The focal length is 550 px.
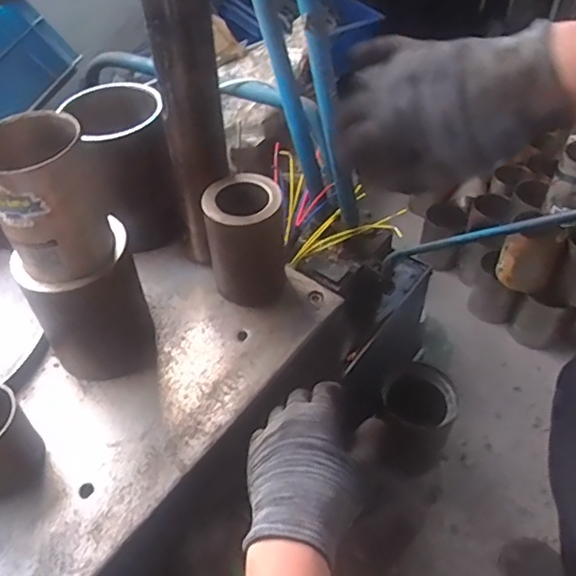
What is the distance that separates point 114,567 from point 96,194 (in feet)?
1.67

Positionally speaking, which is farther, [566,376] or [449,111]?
[566,376]

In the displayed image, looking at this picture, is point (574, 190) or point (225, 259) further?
point (574, 190)

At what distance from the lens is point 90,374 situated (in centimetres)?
59.6

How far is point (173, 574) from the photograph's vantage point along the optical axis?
80.2 centimetres

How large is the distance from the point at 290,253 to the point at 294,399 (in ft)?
1.17

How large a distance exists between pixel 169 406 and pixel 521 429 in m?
0.70

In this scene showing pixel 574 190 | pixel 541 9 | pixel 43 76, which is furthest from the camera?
pixel 541 9

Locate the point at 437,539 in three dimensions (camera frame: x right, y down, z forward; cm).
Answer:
(23.1, 38.9, 92.0)

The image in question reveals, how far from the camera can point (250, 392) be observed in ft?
1.94

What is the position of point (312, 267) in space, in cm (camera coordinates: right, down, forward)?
(3.5, -3.4, 82.5)

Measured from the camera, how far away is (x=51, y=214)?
0.45 metres

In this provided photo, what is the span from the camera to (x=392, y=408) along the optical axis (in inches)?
36.88

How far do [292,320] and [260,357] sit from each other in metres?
0.06

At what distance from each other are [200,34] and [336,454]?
401 mm

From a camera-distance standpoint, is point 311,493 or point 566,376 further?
point 566,376

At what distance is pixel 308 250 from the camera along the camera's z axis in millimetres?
843

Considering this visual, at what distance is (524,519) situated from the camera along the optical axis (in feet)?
3.02

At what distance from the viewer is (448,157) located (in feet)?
1.19

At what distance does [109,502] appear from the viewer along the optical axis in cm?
51.6

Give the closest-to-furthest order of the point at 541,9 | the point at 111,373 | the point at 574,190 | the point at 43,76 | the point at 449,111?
the point at 449,111 < the point at 111,373 < the point at 43,76 < the point at 574,190 < the point at 541,9

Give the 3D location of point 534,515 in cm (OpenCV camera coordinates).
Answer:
(37.8, 34.8, 91.9)

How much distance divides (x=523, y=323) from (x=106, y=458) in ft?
2.88
